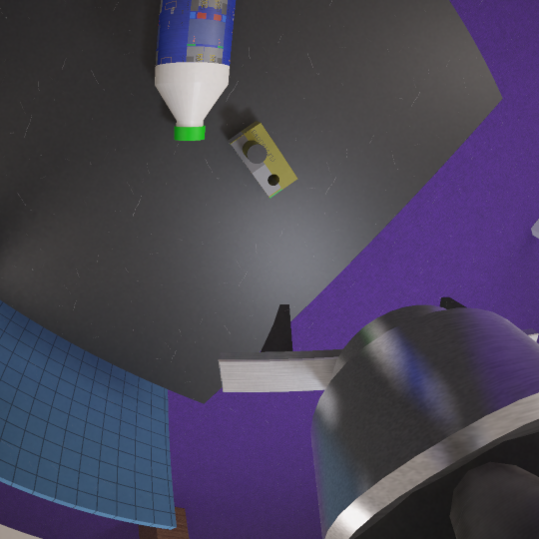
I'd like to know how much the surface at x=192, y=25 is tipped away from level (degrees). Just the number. 5
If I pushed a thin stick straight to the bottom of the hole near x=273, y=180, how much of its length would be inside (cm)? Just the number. 2.3
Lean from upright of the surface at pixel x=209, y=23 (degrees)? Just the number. 71
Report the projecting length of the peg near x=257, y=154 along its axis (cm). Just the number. 3.3
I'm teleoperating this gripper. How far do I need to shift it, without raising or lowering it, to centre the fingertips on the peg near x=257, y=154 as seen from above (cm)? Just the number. 4.8
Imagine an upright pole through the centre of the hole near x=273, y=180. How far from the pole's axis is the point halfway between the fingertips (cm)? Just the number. 0.9
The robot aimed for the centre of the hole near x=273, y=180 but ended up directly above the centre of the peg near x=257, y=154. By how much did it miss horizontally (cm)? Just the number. 4.3
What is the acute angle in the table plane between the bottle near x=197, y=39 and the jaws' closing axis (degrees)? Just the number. 84
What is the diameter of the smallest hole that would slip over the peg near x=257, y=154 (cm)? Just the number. 1.9
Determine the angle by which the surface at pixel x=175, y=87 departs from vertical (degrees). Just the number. 51
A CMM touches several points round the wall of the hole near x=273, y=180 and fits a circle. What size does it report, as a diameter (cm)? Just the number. 1.3
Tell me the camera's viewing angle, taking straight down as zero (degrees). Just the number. 32
